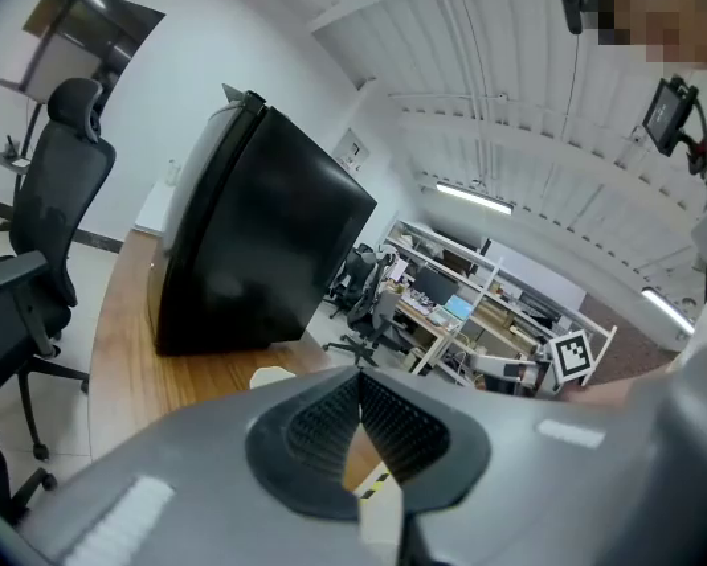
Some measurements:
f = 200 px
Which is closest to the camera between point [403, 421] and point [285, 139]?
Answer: Point [403, 421]
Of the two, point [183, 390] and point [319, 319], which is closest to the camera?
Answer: Point [183, 390]
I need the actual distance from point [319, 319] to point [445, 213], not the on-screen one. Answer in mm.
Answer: 3210 mm
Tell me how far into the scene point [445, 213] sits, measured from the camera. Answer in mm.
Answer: 3724 mm
